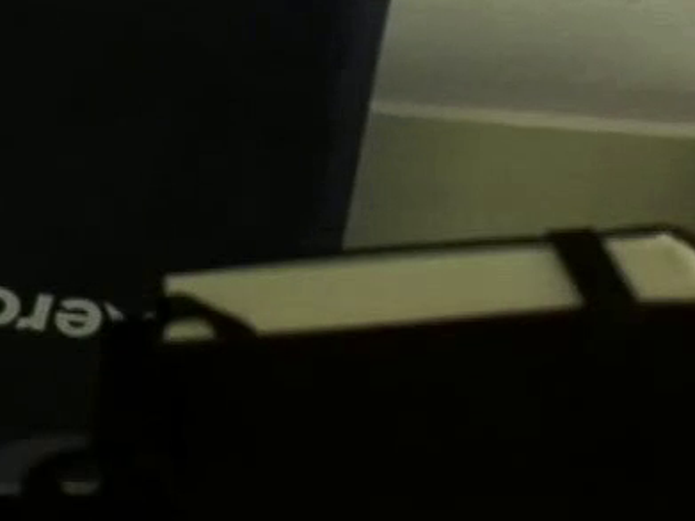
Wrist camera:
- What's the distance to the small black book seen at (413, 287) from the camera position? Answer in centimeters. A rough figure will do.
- Around 16 centimeters.
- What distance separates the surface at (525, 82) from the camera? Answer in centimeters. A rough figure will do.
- The camera is 28 centimeters from the surface at (525, 82).
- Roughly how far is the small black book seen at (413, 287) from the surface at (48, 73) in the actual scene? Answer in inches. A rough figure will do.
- Just about 4 inches.
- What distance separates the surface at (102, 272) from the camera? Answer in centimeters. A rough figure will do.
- It's roughly 26 centimeters from the lens.
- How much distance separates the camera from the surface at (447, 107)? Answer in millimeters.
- Around 264 millimeters.
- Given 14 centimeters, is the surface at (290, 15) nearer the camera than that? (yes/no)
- No
